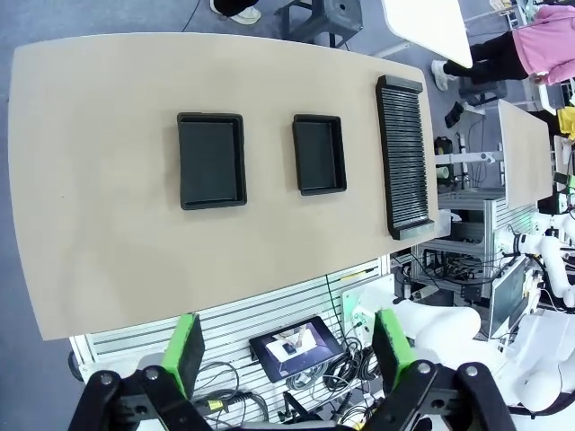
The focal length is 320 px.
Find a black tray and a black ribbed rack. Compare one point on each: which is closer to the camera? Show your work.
Black tray: pixel (212, 172), depth: about 65.5 cm
Black ribbed rack: pixel (396, 93), depth: about 88.7 cm
Compare the depths: 65.5 < 88.7
Answer: black tray
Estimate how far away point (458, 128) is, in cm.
279.4
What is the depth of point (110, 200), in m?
0.554
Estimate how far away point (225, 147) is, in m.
0.664
